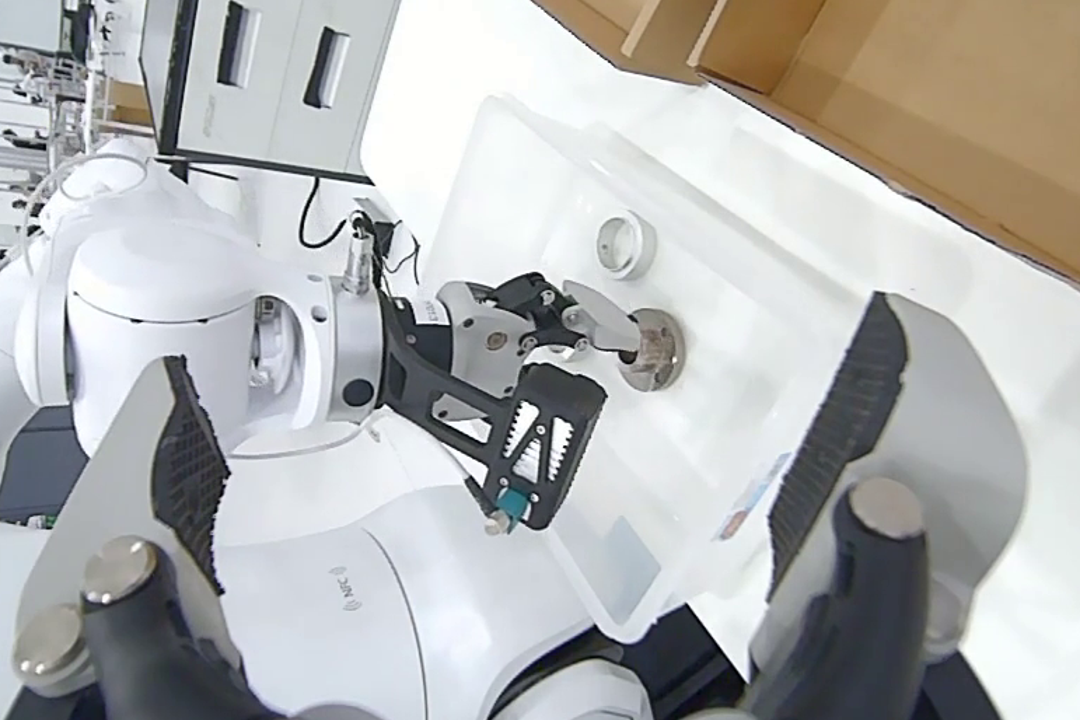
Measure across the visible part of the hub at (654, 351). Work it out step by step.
Actual span: about 5.3 cm
Edges: (650, 391), (660, 310)
Span in the image = sqrt((660 - 650)^2 + (391 - 310)^2) = 82 px
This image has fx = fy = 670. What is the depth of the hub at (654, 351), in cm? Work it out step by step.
Depth = focal length * actual span / span in the image = 670 * 5.3 / 82 = 43.3 cm
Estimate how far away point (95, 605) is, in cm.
7.3
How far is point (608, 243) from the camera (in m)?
0.477
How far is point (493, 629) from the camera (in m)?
0.474
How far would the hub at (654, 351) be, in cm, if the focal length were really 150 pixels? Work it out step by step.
Depth = focal length * actual span / span in the image = 150 * 5.3 / 82 = 9.7 cm
